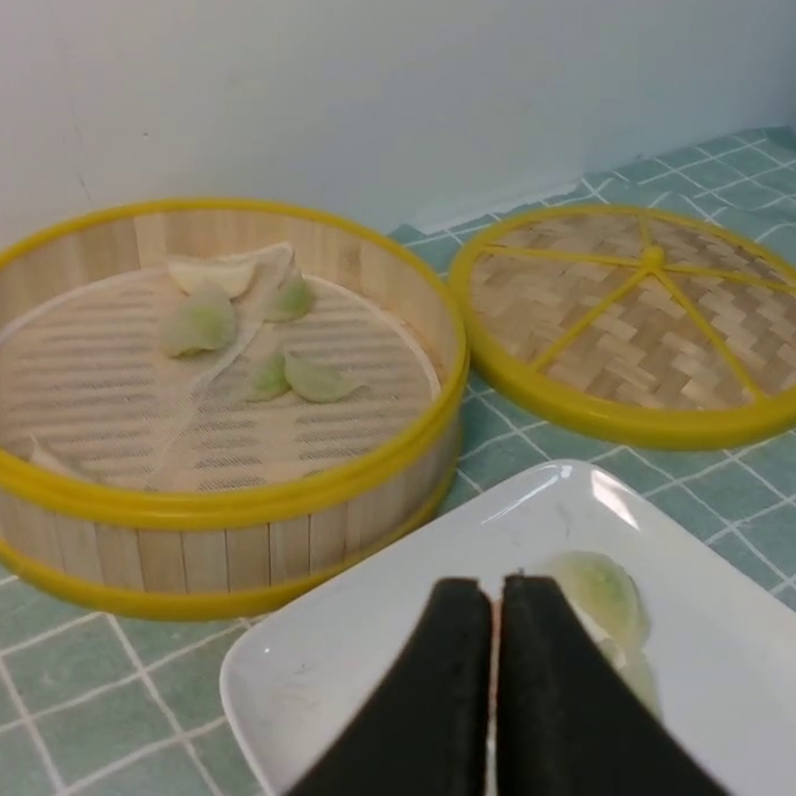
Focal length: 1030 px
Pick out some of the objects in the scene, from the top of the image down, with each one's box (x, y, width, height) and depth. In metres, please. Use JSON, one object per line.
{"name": "green dumpling", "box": [264, 269, 50, 54], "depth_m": 0.607}
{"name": "green dumpling", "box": [159, 281, 78, 76], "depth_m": 0.572}
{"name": "green dumpling", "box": [246, 350, 43, 52], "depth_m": 0.548}
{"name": "green dumpling", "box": [284, 351, 77, 52], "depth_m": 0.548}

